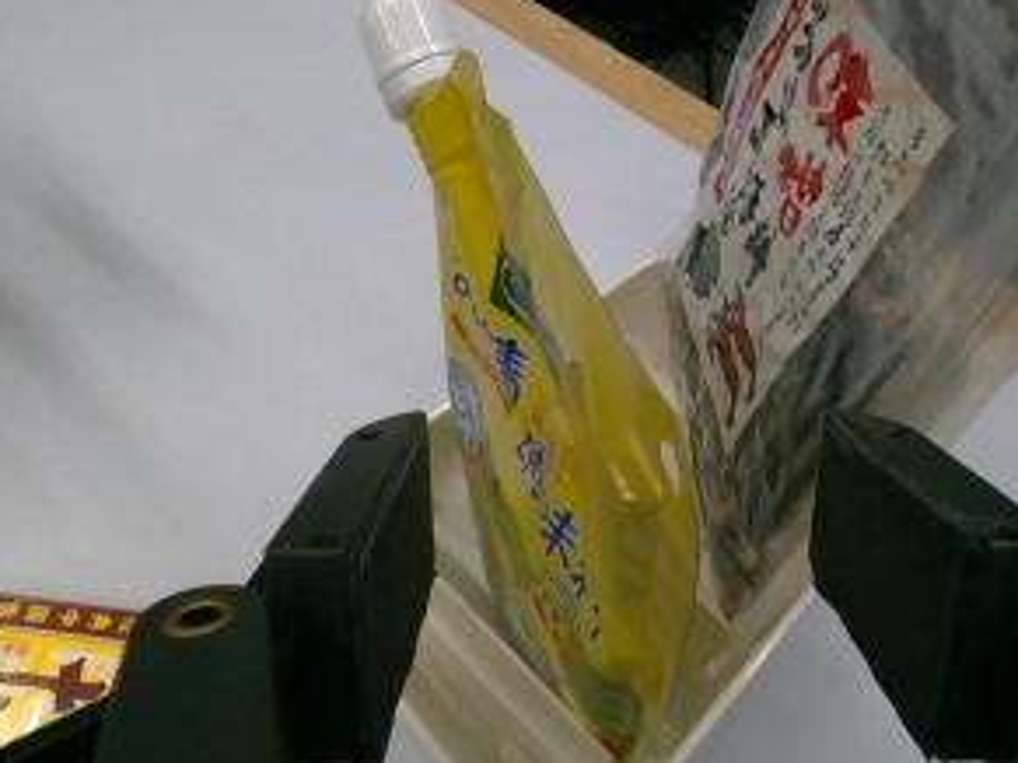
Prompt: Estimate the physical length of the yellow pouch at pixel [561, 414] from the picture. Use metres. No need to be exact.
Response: 0.15 m

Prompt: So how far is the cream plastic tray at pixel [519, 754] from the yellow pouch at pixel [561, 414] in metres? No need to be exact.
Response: 0.16 m

